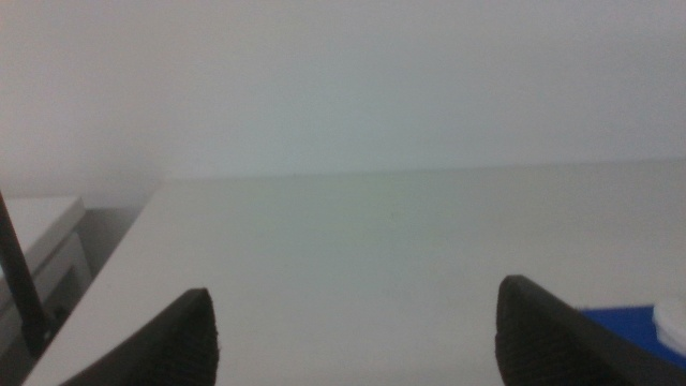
Image-frame vertical shift to point the gripper at the shoe at pixel 674,321: down
remaining stroke from the jaw tips to the shoe at pixel 674,321 (m): 0.210
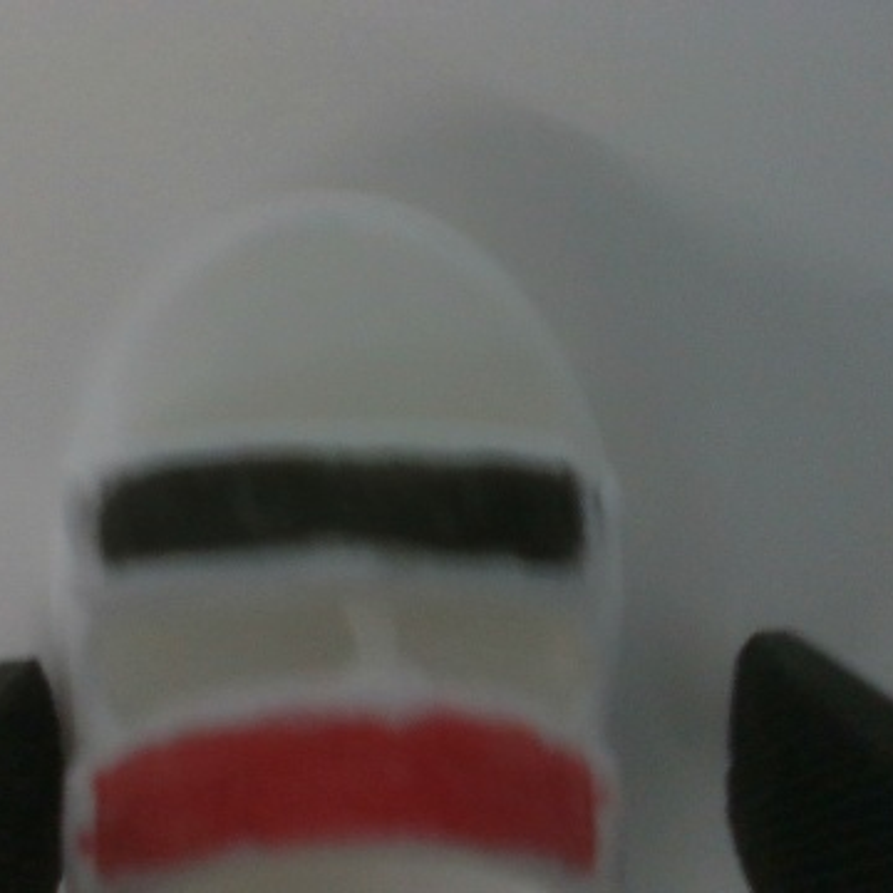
Image-frame vertical shift to point the gripper at the shoe at pixel 338,631: up
